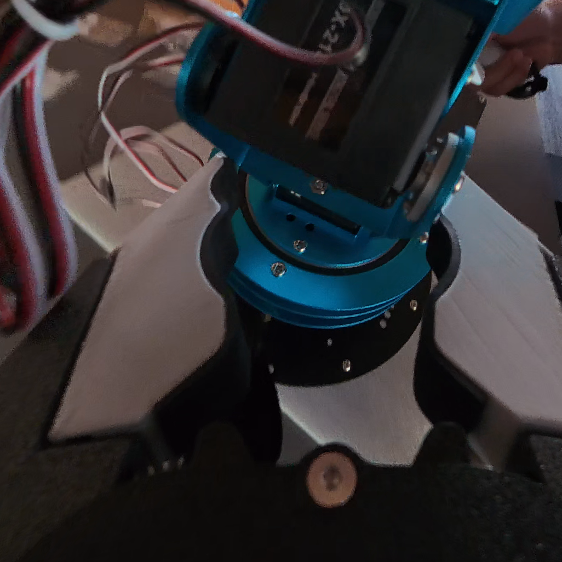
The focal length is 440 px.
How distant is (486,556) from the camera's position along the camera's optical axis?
0.05m

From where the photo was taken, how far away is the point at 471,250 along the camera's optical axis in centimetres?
8.8

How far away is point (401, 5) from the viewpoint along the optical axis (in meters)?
0.08

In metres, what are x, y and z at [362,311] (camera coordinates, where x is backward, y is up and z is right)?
(-0.151, -0.009, 0.029)

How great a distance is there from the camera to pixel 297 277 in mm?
146

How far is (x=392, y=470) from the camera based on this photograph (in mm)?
56

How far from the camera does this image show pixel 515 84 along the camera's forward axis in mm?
378

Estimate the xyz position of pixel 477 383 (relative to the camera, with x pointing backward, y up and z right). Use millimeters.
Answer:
(-67, -15, 30)

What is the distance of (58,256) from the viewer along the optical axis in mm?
96

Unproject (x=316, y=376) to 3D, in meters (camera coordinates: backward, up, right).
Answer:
(-0.226, -0.043, 0.019)

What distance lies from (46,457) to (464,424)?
0.06 meters

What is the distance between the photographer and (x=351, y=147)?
0.09 m

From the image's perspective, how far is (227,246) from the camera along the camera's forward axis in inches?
4.11
